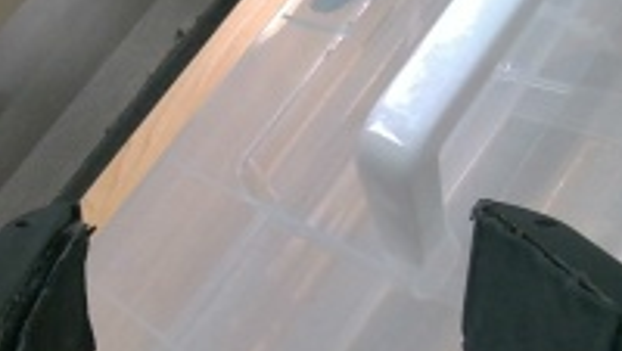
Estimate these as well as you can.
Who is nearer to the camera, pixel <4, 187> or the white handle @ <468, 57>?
The white handle @ <468, 57>, I think.
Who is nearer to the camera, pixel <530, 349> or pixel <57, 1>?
Pixel <530, 349>, I think.
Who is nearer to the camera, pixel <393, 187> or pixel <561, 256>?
Pixel <561, 256>, I think.
